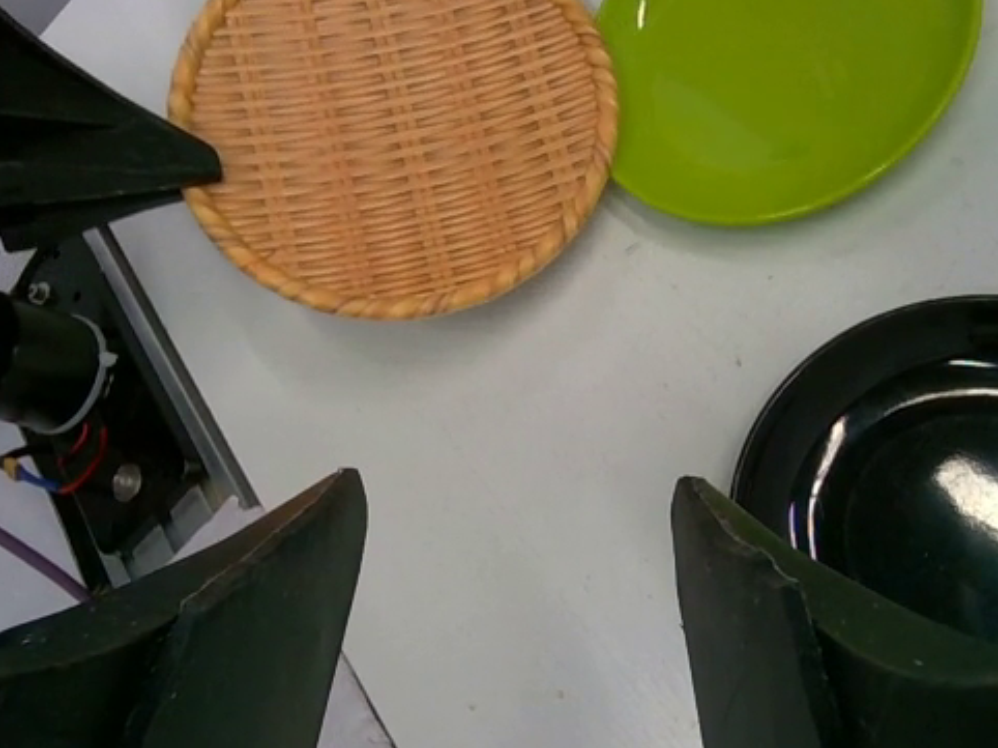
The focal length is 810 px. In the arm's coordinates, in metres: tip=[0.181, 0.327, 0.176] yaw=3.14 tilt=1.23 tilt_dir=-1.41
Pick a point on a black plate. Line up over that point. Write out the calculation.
Black plate: at (994, 458)
Going straight down, the gripper lands at: (714, 574)
Gap right in the image ≈ 0.093 m
Gap up in the image ≈ 0.033 m
Image right, in the arm's axes = (cos(yaw), sin(yaw)) = (cos(3.14), sin(3.14)) = (-1.000, 0.002)
Image up, in the arm's axes = (-sin(yaw), cos(yaw)) = (-0.002, -1.000)
Move = gap right × image right + gap up × image up = 0.093 × (-1.000, 0.002) + 0.033 × (-0.002, -1.000) = (-0.093, -0.033) m
New position = tip + move = (0.181, 0.327) + (-0.093, -0.033) = (0.088, 0.294) m
Distance to move = √((-0.093)² + (-0.033)²) = 0.099 m
Lined up before moving (within 0.02 m)? 0.099 ≥ 0.02, so no
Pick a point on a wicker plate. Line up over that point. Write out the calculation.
Wicker plate: at (396, 81)
Going straight down, the gripper lands at: (714, 574)
Gap right in the image ≈ -0.107 m
Gap up in the image ≈ 0.198 m
Image right, in the arm's axes = (cos(yaw), sin(yaw)) = (cos(3.14), sin(3.14)) = (-1.000, 0.002)
Image up, in the arm's axes = (-sin(yaw), cos(yaw)) = (-0.002, -1.000)
Move = gap right × image right + gap up × image up = -0.107 × (-1.000, 0.002) + 0.198 × (-0.002, -1.000) = (0.107, -0.198) m
New position = tip + move = (0.181, 0.327) + (0.107, -0.198) = (0.288, 0.129) m
Distance to move = √(0.107² + (-0.198)²) = 0.225 m
Lined up before moving (within 0.02 m)? 0.225 ≥ 0.02, so no
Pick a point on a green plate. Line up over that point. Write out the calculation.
Green plate: at (791, 34)
Going straight down, the gripper lands at: (714, 574)
Gap right in the image ≈ 0.045 m
Gap up in the image ≈ 0.207 m
Image right, in the arm's axes = (cos(yaw), sin(yaw)) = (cos(3.14), sin(3.14)) = (-1.000, 0.002)
Image up, in the arm's axes = (-sin(yaw), cos(yaw)) = (-0.002, -1.000)
Move = gap right × image right + gap up × image up = 0.045 × (-1.000, 0.002) + 0.207 × (-0.002, -1.000) = (-0.045, -0.207) m
New position = tip + move = (0.181, 0.327) + (-0.045, -0.207) = (0.136, 0.120) m
Distance to move = √((-0.045)² + (-0.207)²) = 0.212 m
Lined up before moving (within 0.02 m)? 0.212 ≥ 0.02, so no
